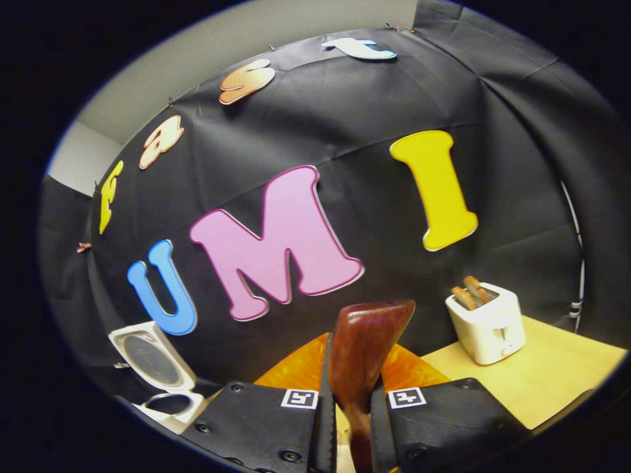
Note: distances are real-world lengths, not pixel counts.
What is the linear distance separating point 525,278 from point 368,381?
619 mm

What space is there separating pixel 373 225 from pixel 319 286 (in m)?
0.192

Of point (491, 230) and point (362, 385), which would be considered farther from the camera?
point (491, 230)

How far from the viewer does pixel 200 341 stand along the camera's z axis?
0.502 meters

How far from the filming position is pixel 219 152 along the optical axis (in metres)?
0.487

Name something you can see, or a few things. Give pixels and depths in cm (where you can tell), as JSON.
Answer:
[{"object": "table", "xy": [552, 382]}, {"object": "rice cooker", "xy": [166, 394]}, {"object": "wooden spoon", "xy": [362, 354], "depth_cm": 6.7}]

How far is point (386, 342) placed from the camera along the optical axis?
6.7 cm

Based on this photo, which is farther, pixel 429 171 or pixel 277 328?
pixel 277 328

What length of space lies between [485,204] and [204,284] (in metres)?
0.751

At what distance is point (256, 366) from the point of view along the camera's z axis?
50.4cm

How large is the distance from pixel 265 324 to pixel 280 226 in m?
0.280

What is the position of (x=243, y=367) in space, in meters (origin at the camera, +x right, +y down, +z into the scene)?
(-0.248, 0.456, 0.509)

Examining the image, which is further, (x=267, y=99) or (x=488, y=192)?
(x=267, y=99)

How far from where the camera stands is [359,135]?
42.4 centimetres

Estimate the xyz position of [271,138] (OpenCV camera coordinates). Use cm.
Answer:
(-12.1, -27.8, 47.0)

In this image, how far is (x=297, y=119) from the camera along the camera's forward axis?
46.0 cm

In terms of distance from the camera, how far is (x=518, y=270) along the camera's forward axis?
35.5cm

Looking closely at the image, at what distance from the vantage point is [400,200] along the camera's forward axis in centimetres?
41.8
